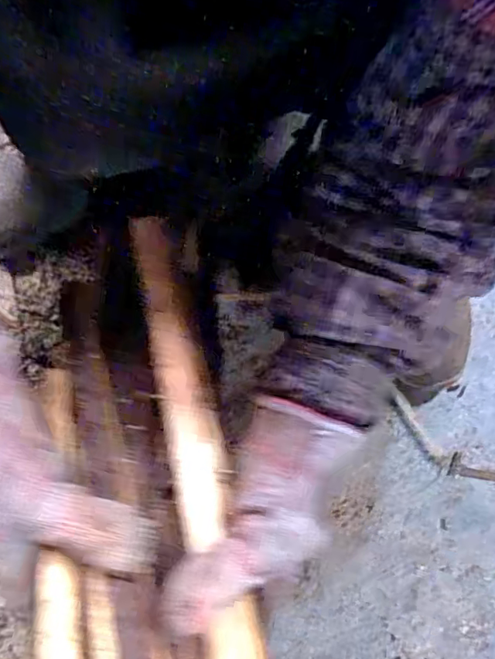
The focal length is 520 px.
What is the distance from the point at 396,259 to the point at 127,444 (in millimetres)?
166

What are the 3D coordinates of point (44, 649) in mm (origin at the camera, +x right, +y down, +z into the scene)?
(-89, 141, 204)

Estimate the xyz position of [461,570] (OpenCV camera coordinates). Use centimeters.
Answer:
(17.5, 19.9, 40.6)

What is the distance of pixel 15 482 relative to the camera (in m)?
0.215

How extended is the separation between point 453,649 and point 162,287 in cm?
35.6

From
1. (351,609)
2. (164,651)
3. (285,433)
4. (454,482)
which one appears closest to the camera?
(164,651)

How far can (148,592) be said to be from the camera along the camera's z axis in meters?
0.221

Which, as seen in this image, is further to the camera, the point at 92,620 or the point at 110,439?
the point at 110,439

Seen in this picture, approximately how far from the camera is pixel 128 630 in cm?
20.8

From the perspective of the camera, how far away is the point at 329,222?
0.931 feet

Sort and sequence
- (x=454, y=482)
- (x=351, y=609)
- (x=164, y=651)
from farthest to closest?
(x=454, y=482) → (x=351, y=609) → (x=164, y=651)

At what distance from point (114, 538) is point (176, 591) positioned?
0.117ft

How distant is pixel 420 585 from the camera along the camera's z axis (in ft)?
1.305

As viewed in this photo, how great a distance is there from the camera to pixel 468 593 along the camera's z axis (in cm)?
39.9

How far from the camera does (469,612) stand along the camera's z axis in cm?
39.3

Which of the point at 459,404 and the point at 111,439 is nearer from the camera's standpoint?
the point at 111,439

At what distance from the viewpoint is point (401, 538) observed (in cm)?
41.1

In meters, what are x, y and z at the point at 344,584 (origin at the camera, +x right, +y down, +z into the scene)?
(0.078, 0.206, 0.392)

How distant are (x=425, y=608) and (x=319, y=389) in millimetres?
249

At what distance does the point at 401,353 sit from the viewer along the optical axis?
275mm

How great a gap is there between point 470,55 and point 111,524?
240 millimetres

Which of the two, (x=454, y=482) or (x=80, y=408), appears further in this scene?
(x=454, y=482)

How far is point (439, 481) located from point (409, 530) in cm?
4.9
